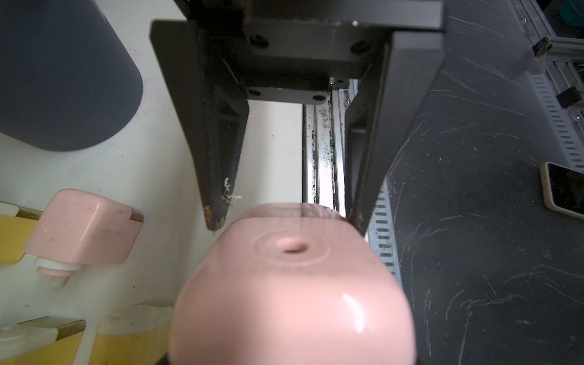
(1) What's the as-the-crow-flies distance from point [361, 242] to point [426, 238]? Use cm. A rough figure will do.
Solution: ~30 cm
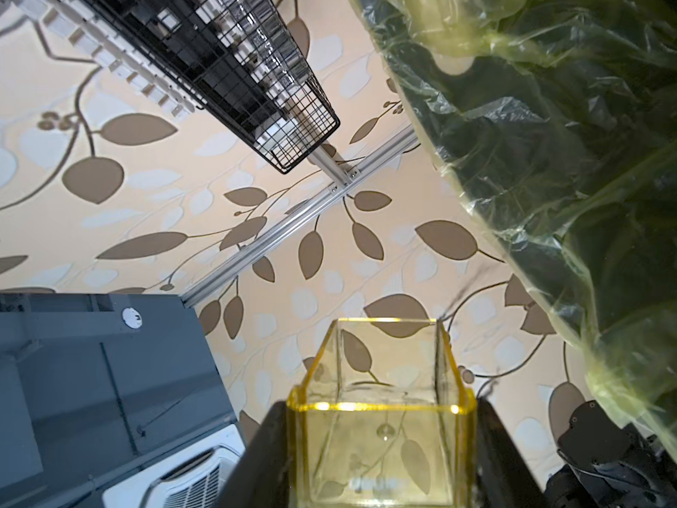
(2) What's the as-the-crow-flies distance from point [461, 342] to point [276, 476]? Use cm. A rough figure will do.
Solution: ~79 cm
